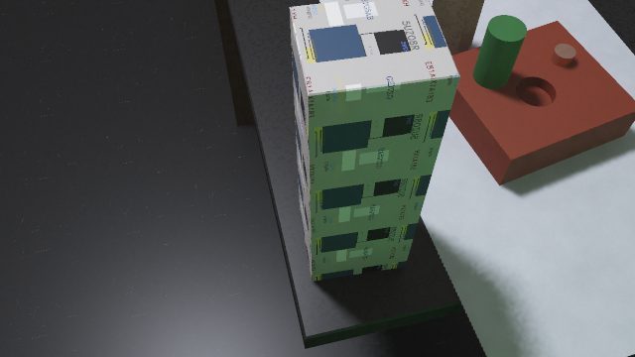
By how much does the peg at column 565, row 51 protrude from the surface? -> 12 mm
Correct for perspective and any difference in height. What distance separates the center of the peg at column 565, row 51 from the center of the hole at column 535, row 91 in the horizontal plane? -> 56 mm
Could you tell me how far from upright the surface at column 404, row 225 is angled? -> 0°
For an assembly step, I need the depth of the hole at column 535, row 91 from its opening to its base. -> 13 mm
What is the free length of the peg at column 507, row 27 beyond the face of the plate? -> 64 mm
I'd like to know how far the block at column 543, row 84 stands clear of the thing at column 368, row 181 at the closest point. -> 108 mm
